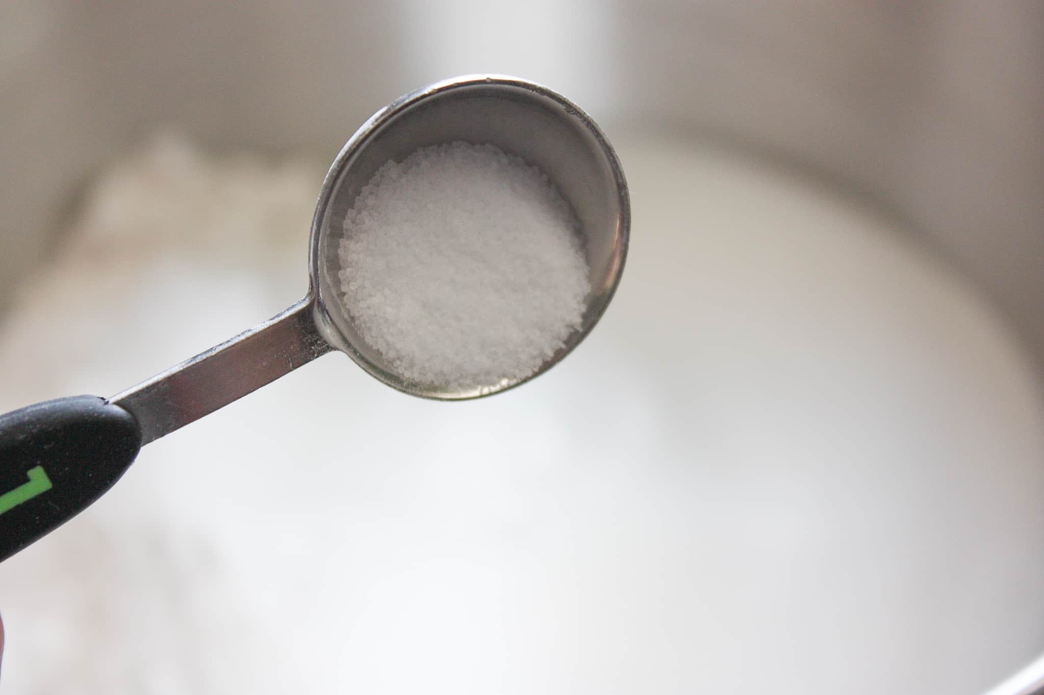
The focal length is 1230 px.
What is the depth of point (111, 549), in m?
0.206
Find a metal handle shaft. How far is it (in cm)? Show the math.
Location: (224, 372)
Edge pixels: (134, 416), (313, 328)
Span in pixels = sqrt((313 - 134)**2 + (416 - 328)**2) = 199 px
Physical span ~ 2.4 cm
Depth = focal length * physical span / span in pixels = 1230 * 2.4 / 199 = 14.8 cm
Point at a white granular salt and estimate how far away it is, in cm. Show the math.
Location: (462, 267)
Edge pixels: (365, 186), (559, 346)
Span in pixels = sqrt((559 - 365)**2 + (346 - 186)**2) = 251 px
Physical span ~ 3.3 cm
Depth = focal length * physical span / span in pixels = 1230 * 3.3 / 251 = 16.2 cm
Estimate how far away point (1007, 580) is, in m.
0.199
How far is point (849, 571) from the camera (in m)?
0.201
